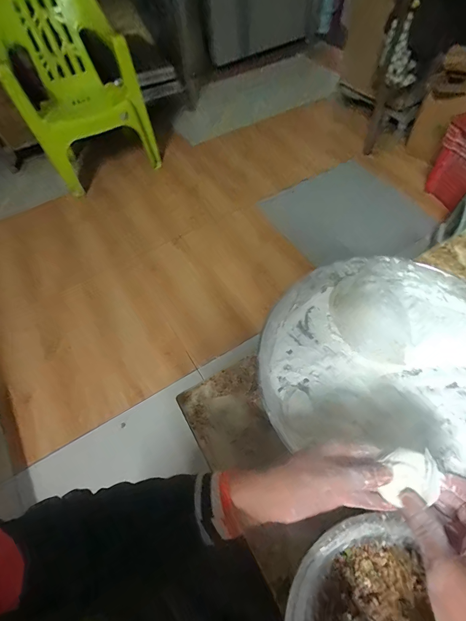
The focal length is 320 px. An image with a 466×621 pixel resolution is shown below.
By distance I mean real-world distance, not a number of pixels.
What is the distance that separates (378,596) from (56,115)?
71.17 inches

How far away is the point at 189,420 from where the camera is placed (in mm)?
482

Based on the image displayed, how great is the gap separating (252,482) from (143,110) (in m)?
1.80

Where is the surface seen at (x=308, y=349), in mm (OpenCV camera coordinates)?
(129, 68, 518)

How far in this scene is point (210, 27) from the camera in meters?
2.08

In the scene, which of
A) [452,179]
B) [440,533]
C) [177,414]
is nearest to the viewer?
[440,533]

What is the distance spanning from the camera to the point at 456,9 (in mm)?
1246

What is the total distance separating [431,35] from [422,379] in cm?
153.9

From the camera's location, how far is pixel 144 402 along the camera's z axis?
0.99m

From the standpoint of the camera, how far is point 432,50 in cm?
133.2

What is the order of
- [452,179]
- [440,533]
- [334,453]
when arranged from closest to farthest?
[440,533] < [334,453] < [452,179]

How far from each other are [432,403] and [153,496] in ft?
1.33

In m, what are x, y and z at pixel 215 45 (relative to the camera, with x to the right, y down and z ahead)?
(-0.099, -1.663, 2.159)

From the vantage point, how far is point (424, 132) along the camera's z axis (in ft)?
4.59

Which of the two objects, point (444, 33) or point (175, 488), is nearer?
point (175, 488)

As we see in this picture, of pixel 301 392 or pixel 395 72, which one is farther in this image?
pixel 395 72

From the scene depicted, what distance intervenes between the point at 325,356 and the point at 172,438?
0.68 metres

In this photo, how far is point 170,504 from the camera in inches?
13.45

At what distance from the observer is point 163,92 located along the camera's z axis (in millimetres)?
1946

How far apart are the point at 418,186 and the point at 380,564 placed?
173.8 cm

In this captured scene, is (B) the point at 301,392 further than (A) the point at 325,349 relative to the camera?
No

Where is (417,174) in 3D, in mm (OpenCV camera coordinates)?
(941, -675, 1600)

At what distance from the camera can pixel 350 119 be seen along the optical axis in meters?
1.89
